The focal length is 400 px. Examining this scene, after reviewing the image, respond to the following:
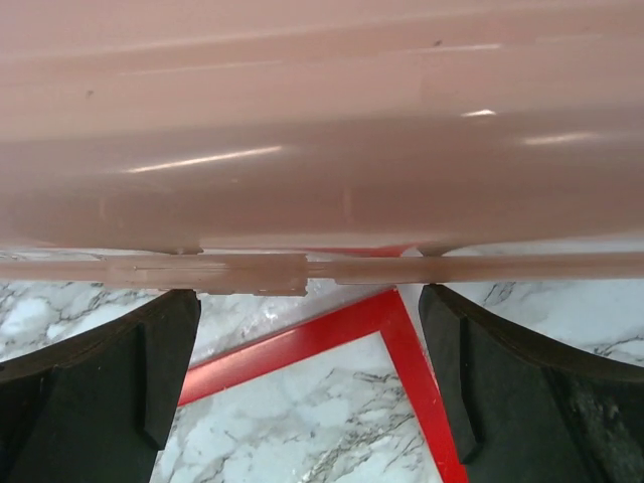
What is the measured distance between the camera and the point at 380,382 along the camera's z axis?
253mm

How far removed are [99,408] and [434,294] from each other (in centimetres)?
10.1

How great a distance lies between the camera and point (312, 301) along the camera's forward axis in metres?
0.260

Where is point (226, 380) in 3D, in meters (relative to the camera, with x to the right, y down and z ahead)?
(-0.062, 0.088, 0.251)

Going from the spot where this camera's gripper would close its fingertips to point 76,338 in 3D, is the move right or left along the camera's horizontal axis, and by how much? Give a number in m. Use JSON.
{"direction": "left", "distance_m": 0.054}

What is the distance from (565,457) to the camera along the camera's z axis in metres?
0.065

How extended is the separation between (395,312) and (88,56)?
0.229 metres

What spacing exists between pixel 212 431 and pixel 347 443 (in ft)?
0.304

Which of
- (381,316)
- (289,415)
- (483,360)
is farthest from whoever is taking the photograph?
(289,415)

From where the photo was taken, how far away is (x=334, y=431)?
0.256 meters

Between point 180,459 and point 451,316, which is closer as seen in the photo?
point 451,316

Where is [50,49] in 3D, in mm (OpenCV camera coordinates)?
(-157, -111, 224)

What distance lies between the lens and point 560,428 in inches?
2.49

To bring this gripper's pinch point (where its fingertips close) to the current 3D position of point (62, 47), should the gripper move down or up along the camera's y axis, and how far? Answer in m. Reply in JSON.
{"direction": "up", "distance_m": 0.131}

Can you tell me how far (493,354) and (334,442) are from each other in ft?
0.658

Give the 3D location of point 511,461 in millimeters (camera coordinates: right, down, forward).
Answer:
(39, 45, 81)

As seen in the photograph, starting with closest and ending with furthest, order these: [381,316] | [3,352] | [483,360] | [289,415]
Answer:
[483,360] < [381,316] < [289,415] < [3,352]

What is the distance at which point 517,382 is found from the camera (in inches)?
3.03

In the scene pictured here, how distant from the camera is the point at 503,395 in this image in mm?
83

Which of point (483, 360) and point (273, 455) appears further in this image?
point (273, 455)

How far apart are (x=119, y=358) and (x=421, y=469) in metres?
0.223

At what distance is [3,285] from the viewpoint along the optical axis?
0.975 ft

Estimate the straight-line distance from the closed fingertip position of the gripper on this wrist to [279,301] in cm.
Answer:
11.9

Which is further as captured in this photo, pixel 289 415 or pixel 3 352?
pixel 3 352

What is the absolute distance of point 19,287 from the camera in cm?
29.5

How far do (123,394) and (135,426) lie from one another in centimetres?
1.2

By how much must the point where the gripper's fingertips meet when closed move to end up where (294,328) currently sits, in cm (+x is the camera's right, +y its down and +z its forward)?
(-1.3, 3.3, 9.4)
